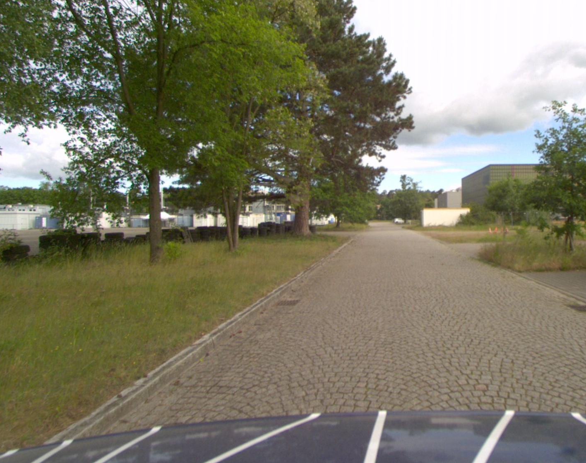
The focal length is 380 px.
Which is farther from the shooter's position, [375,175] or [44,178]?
[375,175]

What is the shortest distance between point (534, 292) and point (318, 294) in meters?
5.09

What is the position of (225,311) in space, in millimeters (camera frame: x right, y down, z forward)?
(-992, 1321, 6696)

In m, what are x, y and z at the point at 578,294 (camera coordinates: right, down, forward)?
(6.43, 1.46, 7.27)

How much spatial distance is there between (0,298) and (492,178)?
63.4 metres

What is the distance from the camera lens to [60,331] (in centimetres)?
573

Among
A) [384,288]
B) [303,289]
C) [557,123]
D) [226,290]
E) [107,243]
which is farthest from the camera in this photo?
[107,243]

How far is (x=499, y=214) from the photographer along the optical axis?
41793 millimetres

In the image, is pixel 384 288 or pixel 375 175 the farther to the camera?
pixel 375 175

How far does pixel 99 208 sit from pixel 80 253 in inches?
58.7

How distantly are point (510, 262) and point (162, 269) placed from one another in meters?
10.3

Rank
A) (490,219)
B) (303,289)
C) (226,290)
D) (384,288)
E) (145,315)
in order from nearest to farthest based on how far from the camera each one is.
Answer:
(145,315)
(226,290)
(384,288)
(303,289)
(490,219)

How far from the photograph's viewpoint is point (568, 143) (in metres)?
11.1

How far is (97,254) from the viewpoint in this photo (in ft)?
41.1

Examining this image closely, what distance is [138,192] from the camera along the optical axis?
1170cm

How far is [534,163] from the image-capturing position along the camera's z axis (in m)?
55.6

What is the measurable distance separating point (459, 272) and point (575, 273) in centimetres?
332

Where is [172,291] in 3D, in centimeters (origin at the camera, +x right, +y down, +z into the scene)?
(-218, 117, 819)

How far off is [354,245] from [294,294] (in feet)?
47.9

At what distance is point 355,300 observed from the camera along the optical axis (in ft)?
25.7

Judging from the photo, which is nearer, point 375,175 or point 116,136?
point 116,136

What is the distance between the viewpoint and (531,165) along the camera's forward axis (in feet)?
182

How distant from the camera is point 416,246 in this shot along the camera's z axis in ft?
67.1
